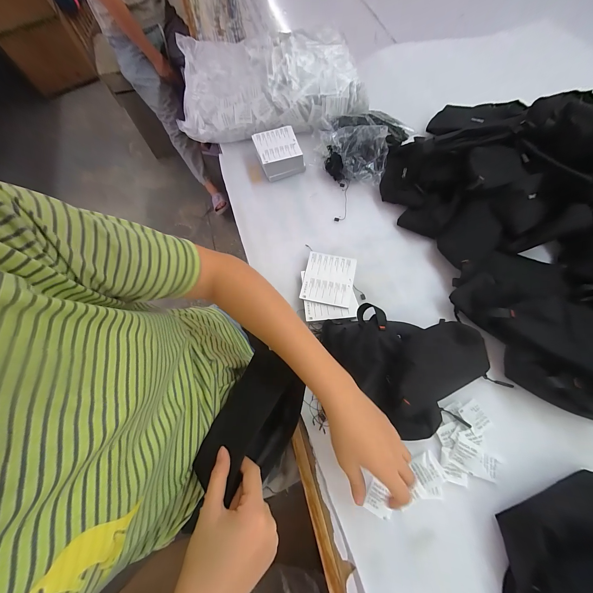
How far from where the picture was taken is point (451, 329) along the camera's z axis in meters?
0.385

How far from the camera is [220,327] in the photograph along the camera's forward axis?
460 mm

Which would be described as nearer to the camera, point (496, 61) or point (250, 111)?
point (250, 111)

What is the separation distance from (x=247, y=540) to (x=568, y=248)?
67.6 centimetres

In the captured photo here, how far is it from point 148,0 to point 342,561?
6.062 feet

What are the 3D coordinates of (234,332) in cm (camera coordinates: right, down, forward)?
(-11.8, 6.9, 48.5)

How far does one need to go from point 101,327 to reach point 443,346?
1.336ft

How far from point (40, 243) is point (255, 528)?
28.3 cm

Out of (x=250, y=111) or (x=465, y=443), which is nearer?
(x=465, y=443)

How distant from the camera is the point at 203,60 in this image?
644 millimetres

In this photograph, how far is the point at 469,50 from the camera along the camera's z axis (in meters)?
0.756

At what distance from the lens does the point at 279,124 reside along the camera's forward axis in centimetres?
58.2

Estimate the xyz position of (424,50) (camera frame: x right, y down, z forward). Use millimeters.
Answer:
(382, -731, 751)

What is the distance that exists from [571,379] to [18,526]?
1.922ft

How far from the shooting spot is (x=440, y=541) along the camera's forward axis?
1.118 feet

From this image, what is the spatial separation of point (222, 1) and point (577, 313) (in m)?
1.409

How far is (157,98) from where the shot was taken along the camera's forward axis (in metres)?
1.262

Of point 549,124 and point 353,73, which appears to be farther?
point 353,73

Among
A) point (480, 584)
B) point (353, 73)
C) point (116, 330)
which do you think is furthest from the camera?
point (353, 73)

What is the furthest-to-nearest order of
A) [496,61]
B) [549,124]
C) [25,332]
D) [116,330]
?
[496,61] → [549,124] → [116,330] → [25,332]

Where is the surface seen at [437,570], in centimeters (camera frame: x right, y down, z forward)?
(18.4, 35.8, 33.0)

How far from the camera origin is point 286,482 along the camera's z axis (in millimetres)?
466

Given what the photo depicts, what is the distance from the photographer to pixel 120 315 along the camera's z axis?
0.229m
